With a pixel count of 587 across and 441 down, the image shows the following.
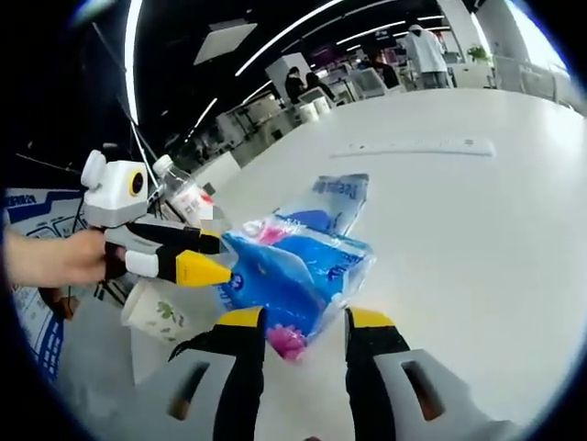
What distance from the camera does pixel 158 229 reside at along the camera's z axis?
183mm

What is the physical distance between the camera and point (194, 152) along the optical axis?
4.124 metres

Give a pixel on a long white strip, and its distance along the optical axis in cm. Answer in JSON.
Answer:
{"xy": [413, 147], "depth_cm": 25.5}

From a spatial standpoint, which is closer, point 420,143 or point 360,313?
point 360,313

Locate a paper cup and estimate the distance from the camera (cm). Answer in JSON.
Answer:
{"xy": [160, 317], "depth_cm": 15.6}

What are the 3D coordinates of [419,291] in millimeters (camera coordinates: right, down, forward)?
(83, 48, 115)

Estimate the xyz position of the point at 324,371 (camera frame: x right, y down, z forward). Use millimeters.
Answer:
(14, 101, 104)

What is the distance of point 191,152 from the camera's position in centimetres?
407.1

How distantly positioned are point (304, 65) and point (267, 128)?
2.169 metres

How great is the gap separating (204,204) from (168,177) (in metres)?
0.072

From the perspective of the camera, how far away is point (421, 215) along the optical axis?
0.530ft

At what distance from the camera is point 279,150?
626 mm

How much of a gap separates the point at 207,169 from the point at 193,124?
11.375 feet

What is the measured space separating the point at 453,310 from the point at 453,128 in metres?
0.329

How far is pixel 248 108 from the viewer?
171.18 inches

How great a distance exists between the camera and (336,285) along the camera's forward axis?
124 mm

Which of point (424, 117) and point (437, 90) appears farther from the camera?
point (437, 90)

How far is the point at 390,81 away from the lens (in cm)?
175.7

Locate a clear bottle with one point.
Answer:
(183, 197)
